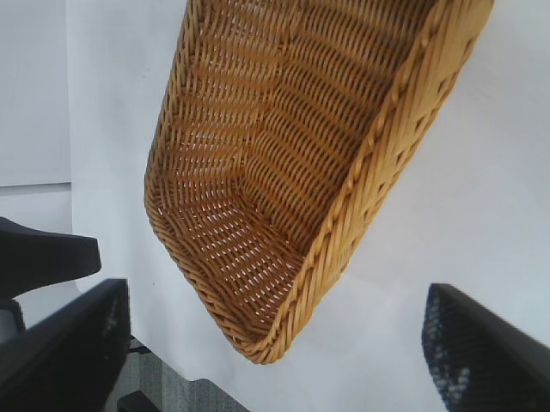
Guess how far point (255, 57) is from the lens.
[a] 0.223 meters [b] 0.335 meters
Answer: [b]
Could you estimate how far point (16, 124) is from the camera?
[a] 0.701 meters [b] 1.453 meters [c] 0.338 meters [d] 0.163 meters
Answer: [a]
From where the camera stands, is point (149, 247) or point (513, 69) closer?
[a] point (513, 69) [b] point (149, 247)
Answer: [a]
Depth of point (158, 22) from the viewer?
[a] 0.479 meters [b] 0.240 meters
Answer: [a]
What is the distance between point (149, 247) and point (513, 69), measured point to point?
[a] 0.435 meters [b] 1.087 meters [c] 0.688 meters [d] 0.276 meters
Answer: [a]
